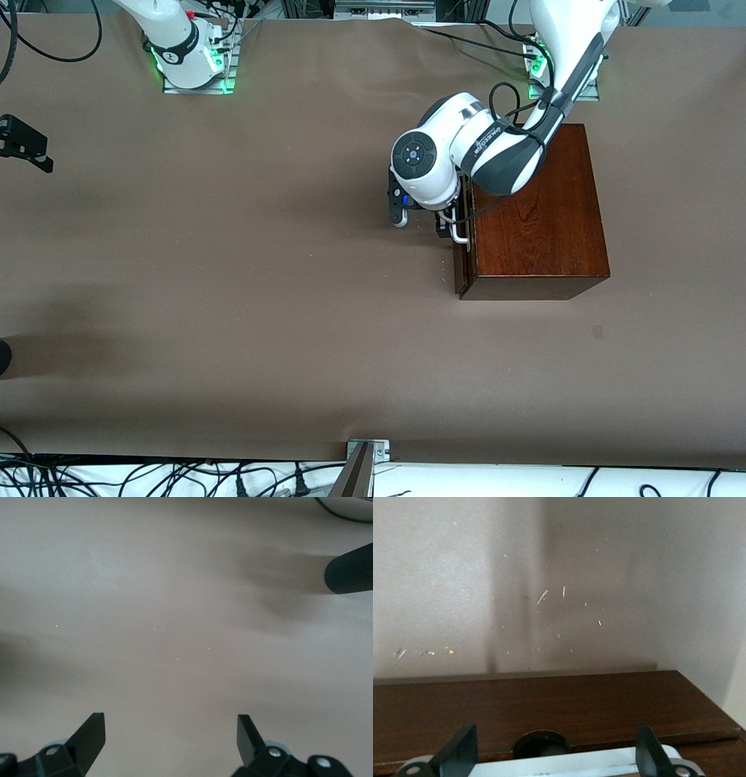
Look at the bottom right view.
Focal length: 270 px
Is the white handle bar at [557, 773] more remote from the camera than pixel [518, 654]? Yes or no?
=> no
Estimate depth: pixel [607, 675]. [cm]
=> 29.0
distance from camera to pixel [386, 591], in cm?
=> 23.5
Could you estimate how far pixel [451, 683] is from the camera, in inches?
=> 10.4
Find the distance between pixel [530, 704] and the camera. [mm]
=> 238
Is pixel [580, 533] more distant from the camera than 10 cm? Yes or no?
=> yes
